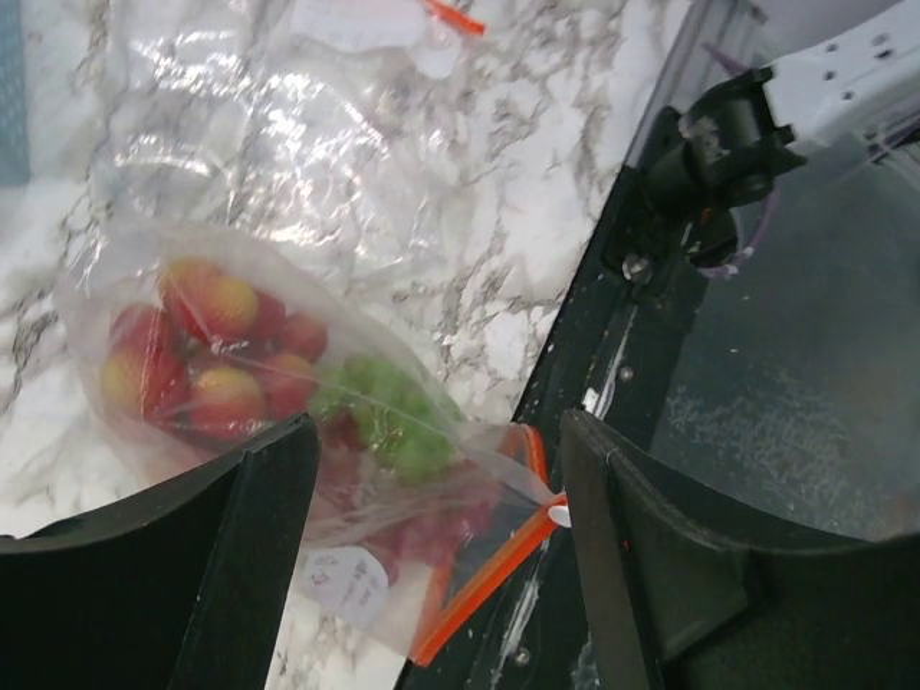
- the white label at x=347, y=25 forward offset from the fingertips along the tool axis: 15.6 inches
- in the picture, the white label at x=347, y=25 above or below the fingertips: above
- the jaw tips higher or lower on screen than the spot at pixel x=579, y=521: higher
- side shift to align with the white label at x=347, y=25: left: 3.2 inches
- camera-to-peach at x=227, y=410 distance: 11.1 inches
